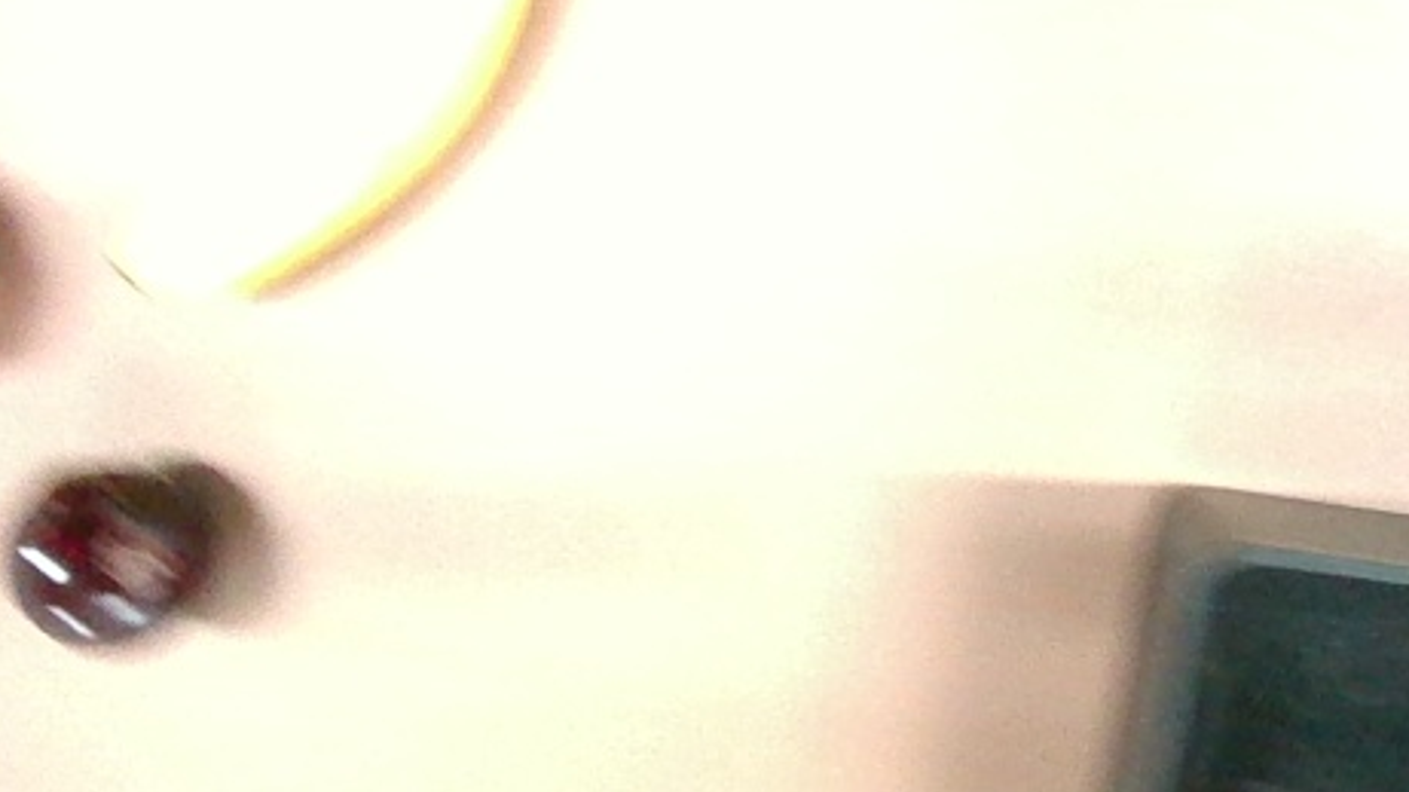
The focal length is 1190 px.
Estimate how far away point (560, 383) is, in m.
0.383
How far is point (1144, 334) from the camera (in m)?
0.360
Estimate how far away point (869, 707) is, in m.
0.399
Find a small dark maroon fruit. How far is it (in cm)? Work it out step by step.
Pixel: (117, 548)
Endpoints: (107, 472), (119, 639)
Apparent size = sqrt((119 - 107)^2 + (639 - 472)^2) = 167 px
True size: about 5.3 cm
Distance from the camera = focal length * true size / apparent size = 1190 * 5.3 / 167 = 37.8 cm
